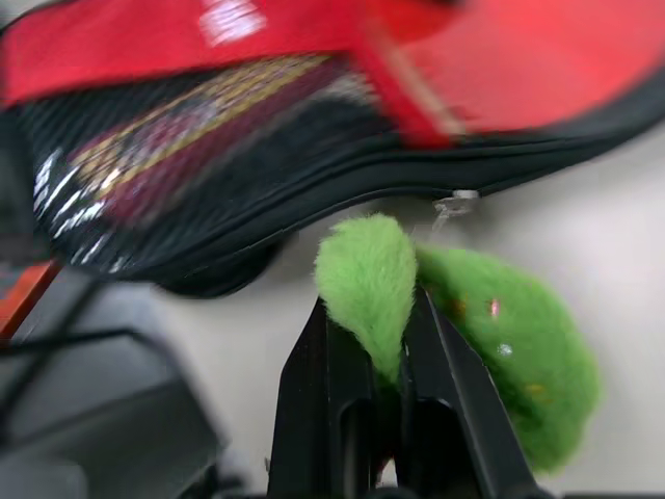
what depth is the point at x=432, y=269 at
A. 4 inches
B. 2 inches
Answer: A
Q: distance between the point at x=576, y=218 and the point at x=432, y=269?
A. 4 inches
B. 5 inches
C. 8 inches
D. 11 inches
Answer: A
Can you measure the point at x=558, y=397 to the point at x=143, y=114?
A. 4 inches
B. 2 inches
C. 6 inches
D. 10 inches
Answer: C
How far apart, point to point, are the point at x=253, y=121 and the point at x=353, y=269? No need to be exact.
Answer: 3 inches
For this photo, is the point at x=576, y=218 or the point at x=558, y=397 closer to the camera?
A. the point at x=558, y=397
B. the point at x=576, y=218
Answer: A
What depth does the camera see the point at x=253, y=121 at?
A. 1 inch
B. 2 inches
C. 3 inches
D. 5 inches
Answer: D
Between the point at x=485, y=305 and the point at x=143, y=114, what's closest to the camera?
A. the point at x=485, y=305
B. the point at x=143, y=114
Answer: A
